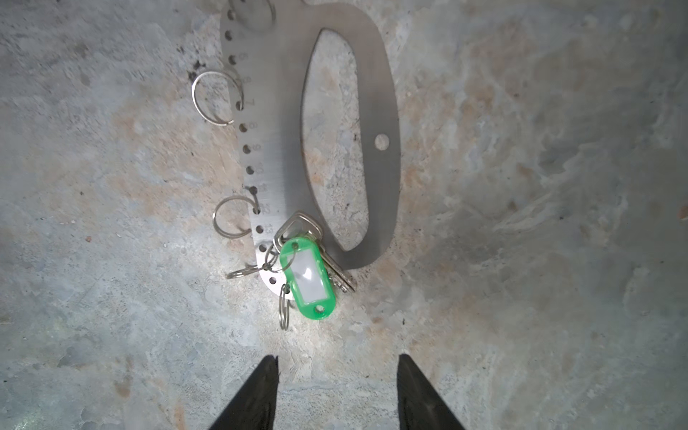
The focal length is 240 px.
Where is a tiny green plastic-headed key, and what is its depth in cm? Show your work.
Location: (306, 272)
Edges: (293, 238), (321, 318)
Size in pixels = √((321 − 293)² + (318 − 238)²) = 85 px
True size ≈ 4.8 cm
Depth = focal length × true size ÷ size in pixels = 240 × 4.8 ÷ 85 = 13.6 cm
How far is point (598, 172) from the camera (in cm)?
12.3
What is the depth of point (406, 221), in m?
0.13
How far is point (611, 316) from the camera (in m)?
0.14
